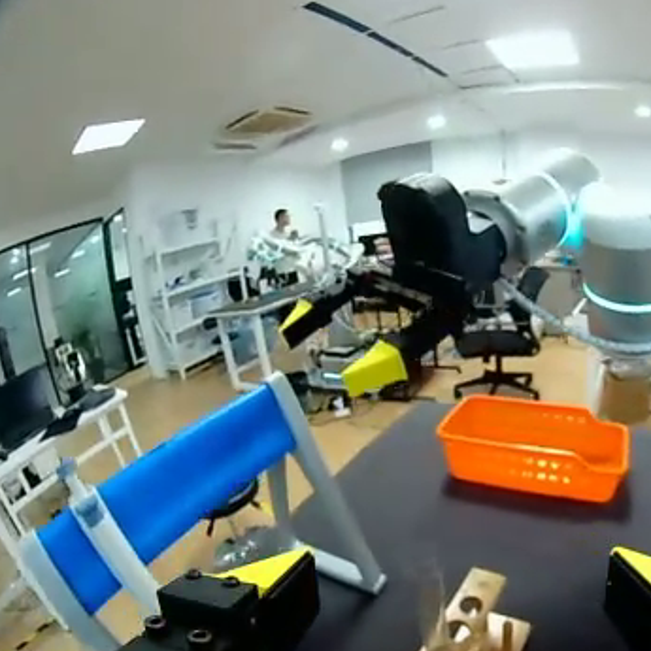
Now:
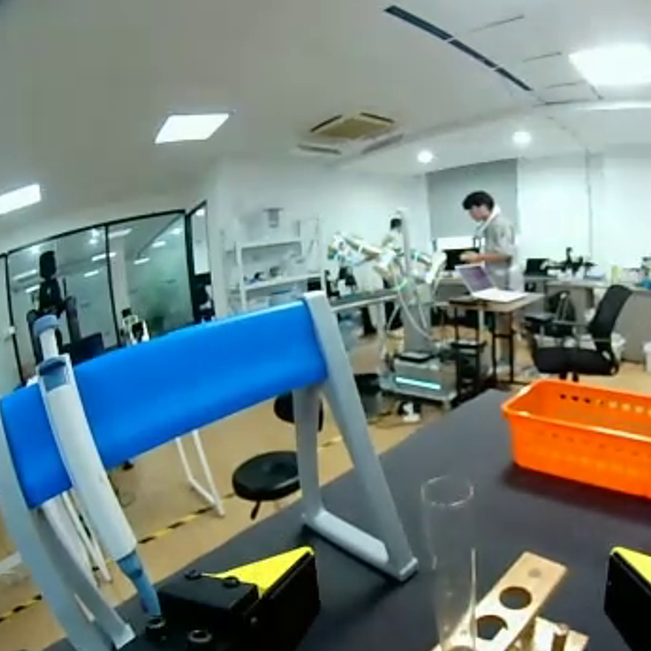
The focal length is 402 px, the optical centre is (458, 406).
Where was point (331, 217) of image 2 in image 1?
[247, 213]
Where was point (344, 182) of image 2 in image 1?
[259, 176]
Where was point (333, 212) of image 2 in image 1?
[249, 207]
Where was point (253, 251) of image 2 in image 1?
[172, 256]
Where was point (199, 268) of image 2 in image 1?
[119, 275]
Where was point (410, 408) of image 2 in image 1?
[340, 403]
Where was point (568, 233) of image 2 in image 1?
hidden
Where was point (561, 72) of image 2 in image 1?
[478, 58]
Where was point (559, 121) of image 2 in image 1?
[475, 104]
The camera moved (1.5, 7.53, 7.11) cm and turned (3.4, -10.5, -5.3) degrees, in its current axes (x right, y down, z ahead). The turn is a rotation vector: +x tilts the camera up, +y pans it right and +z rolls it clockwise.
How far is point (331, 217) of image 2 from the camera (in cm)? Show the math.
In image 1: (247, 213)
Lens distortion: too large to triangulate
Depth by eye: about 488.6 cm
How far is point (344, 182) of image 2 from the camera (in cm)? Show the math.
In image 1: (259, 176)
Lens distortion: too large to triangulate
Depth by eye: about 490.3 cm
